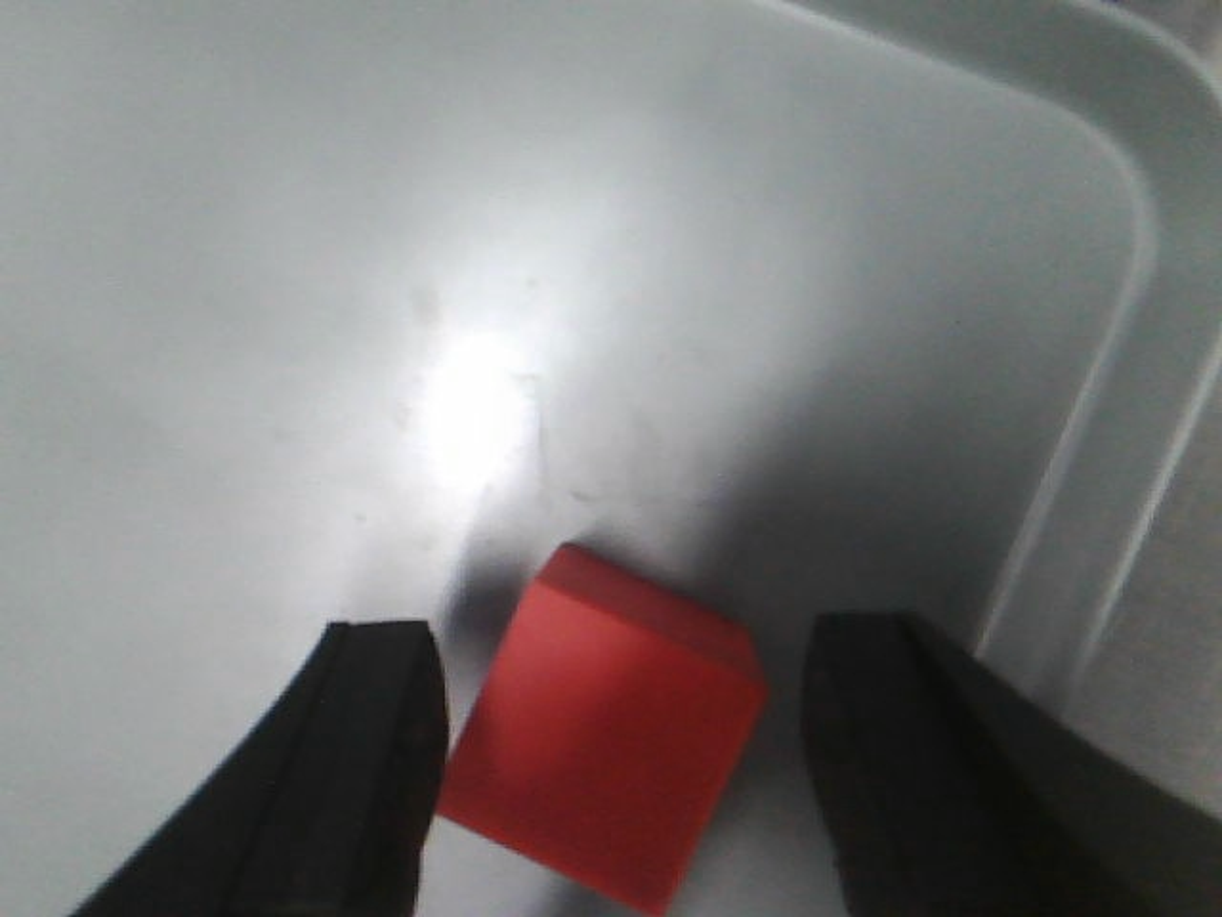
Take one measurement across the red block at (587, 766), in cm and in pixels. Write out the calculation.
True size ≈ 4.9 cm
Edge pixels: (541, 864), (672, 590)
Size in the image = sqrt((672 - 541)^2 + (864 - 590)^2) = 304 px
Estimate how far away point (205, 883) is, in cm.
7.2
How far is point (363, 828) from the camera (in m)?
0.079
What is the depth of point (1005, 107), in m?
0.162
